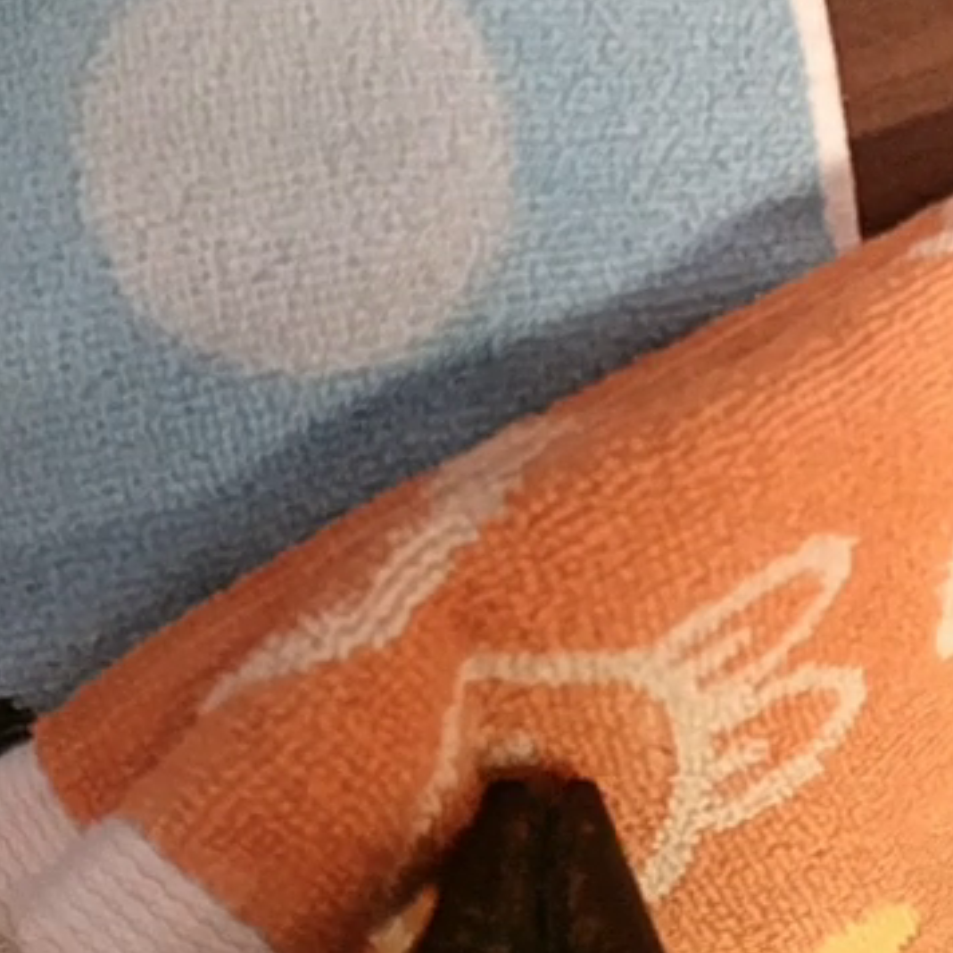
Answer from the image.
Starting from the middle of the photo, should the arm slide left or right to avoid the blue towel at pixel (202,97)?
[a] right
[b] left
a
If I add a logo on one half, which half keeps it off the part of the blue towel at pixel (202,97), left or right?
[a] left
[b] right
b
